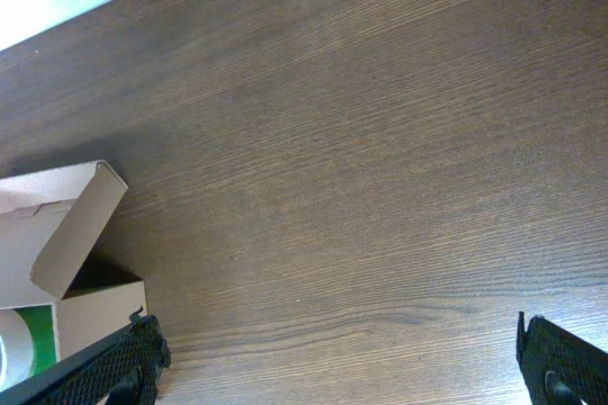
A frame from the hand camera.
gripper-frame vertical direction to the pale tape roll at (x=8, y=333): down
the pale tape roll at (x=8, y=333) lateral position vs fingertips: left 322 mm
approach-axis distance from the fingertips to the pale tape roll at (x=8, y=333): 188 mm
